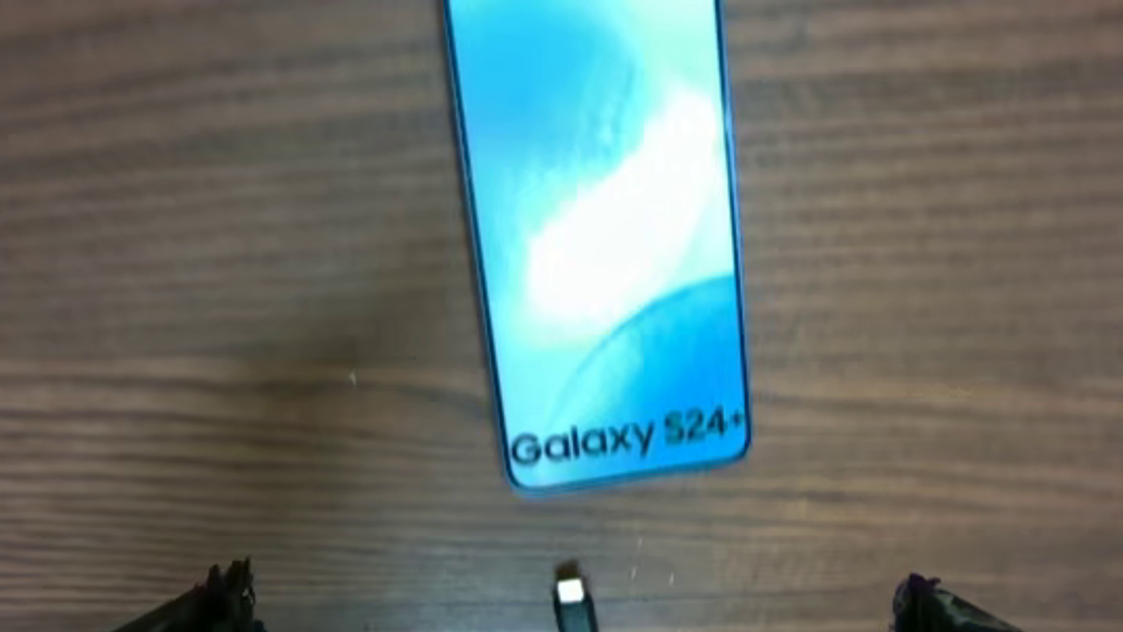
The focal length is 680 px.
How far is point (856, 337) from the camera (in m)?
0.216
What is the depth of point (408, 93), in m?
0.186
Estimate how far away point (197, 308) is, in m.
0.186
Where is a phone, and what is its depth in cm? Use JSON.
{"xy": [588, 76], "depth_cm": 18.4}
